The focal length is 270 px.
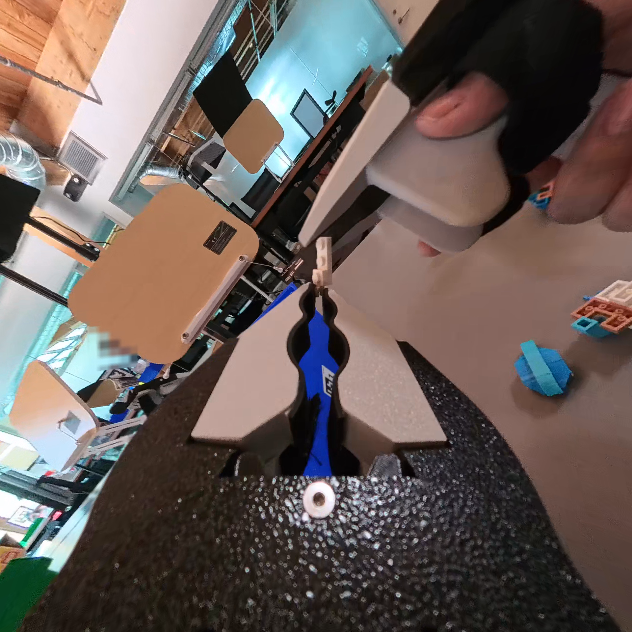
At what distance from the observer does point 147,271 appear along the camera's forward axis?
52.7 cm

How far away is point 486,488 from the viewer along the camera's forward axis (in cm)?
5.5

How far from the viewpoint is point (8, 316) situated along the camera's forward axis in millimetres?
3802

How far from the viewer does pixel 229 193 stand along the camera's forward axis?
3.662 metres

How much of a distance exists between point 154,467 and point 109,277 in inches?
23.26

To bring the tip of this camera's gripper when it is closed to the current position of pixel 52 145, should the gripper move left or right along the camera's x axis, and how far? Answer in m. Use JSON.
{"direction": "left", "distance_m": 3.051}

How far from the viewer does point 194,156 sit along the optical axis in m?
1.466

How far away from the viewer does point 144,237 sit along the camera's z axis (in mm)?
534

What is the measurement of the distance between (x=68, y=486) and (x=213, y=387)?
1731 mm

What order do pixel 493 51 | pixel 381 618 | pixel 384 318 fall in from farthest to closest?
pixel 384 318 → pixel 493 51 → pixel 381 618

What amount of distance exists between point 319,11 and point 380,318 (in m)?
4.286

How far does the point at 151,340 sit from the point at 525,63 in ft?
1.928

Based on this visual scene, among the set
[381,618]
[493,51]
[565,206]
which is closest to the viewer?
[381,618]

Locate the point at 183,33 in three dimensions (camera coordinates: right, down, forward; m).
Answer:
(-1.415, -3.029, 2.839)

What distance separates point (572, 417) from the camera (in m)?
0.147

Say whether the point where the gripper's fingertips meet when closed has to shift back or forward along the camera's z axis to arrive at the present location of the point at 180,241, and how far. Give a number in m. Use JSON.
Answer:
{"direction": "forward", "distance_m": 0.396}

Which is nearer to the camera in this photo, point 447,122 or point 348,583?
point 348,583

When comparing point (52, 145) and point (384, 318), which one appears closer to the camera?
point (384, 318)

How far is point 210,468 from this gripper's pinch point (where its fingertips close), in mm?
109

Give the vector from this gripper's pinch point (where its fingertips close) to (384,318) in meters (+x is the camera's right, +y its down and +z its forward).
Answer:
(0.087, 0.018, 0.185)

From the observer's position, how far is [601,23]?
0.073 m

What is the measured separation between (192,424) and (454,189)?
0.371 ft

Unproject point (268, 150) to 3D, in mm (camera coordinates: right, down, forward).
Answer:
(-279, -961, 1543)

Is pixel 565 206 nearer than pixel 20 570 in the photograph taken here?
Yes

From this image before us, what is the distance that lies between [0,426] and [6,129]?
181.28 inches

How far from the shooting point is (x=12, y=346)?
3.996m

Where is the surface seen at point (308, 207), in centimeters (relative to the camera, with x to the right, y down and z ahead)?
(-7.5, -110.2, 269.3)
